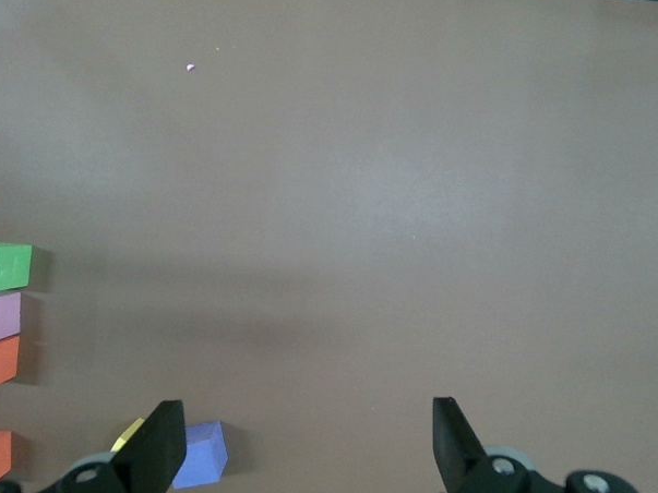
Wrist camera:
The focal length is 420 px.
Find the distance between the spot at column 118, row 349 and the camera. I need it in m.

0.615 m

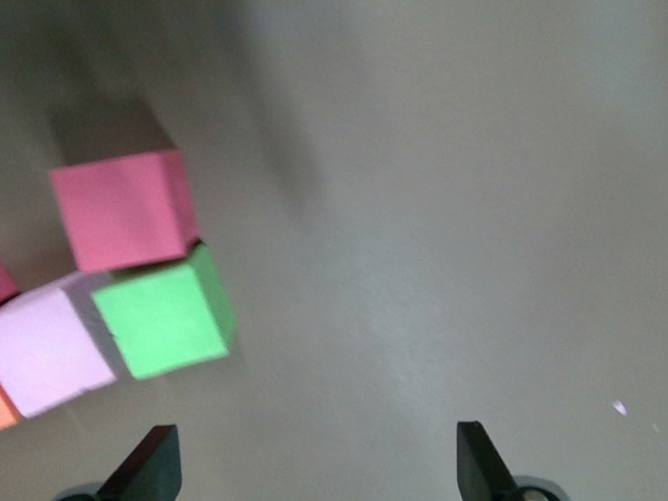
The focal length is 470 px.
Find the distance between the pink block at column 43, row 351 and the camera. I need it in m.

0.282 m

